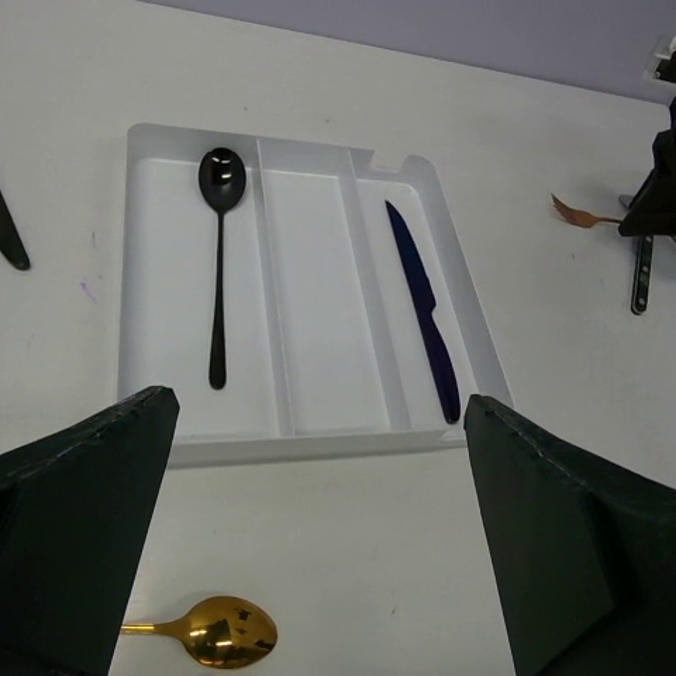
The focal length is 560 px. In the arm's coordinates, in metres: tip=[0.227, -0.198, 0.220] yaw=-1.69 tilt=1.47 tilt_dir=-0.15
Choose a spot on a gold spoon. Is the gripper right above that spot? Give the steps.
Gold spoon: pixel (224, 633)
Spot straight below the gripper: (213, 561)
Gap right in the picture: about 0.010 m
Gap up in the picture: about -0.037 m
Picture right, in the arm's axes = (cos(yaw), sin(yaw)) = (cos(-1.69), sin(-1.69)) = (-0.119, -0.993)
Picture up, in the arm's axes = (-sin(yaw), cos(yaw)) = (0.993, -0.119)
Move = gap right * picture right + gap up * picture up = 0.010 * (-0.119, -0.993) + (-0.037) * (0.993, -0.119) = (-0.038, -0.006) m
Target = tip + move = (0.227, -0.198) + (-0.038, -0.006) = (0.189, -0.204) m
Distance to move = sqrt((-0.038)^2 + (-0.006)^2) = 0.038 m
Lined up (within 0.02 m)? 0.038 >= 0.02, so no
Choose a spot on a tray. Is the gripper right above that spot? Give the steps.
Tray: pixel (328, 369)
Spot straight below the gripper: (213, 561)
Gap right in the picture: about 0.064 m
Gap up in the picture: about 0.136 m
Picture right, in the arm's axes = (cos(yaw), sin(yaw)) = (cos(-1.69), sin(-1.69)) = (-0.119, -0.993)
Picture up, in the arm's axes = (-sin(yaw), cos(yaw)) = (0.993, -0.119)
Move = gap right * picture right + gap up * picture up = 0.064 * (-0.119, -0.993) + 0.136 * (0.993, -0.119) = (0.127, -0.080) m
Target = tip + move = (0.227, -0.198) + (0.127, -0.080) = (0.354, -0.278) m
Distance to move = sqrt(0.127^2 + (-0.080)^2) = 0.150 m
Lined up (within 0.02 m)? 0.150 >= 0.02, so no
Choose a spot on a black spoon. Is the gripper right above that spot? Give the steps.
Black spoon: pixel (221, 172)
Spot straight below the gripper: (213, 561)
Gap right in the picture: about -0.036 m
Gap up in the picture: about 0.280 m
Picture right, in the arm's axes = (cos(yaw), sin(yaw)) = (cos(-1.69), sin(-1.69)) = (-0.119, -0.993)
Picture up, in the arm's axes = (-sin(yaw), cos(yaw)) = (0.993, -0.119)
Move = gap right * picture right + gap up * picture up = -0.036 * (-0.119, -0.993) + 0.280 * (0.993, -0.119) = (0.282, 0.002) m
Target = tip + move = (0.227, -0.198) + (0.282, 0.002) = (0.509, -0.196) m
Distance to move = sqrt(0.282^2 + 0.002^2) = 0.282 m
Lined up (within 0.02 m)? 0.282 >= 0.02, so no
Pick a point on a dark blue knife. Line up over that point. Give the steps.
Dark blue knife: pixel (416, 275)
Spot straight below the gripper: (213, 561)
Gap right in the picture: about 0.136 m
Gap up in the picture: about 0.237 m
Picture right, in the arm's axes = (cos(yaw), sin(yaw)) = (cos(-1.69), sin(-1.69)) = (-0.119, -0.993)
Picture up, in the arm's axes = (-sin(yaw), cos(yaw)) = (0.993, -0.119)
Move = gap right * picture right + gap up * picture up = 0.136 * (-0.119, -0.993) + 0.237 * (0.993, -0.119) = (0.219, -0.163) m
Target = tip + move = (0.227, -0.198) + (0.219, -0.163) = (0.446, -0.361) m
Distance to move = sqrt(0.219^2 + (-0.163)^2) = 0.273 m
Lined up already (within 0.02 m)? 0.273 >= 0.02, so no
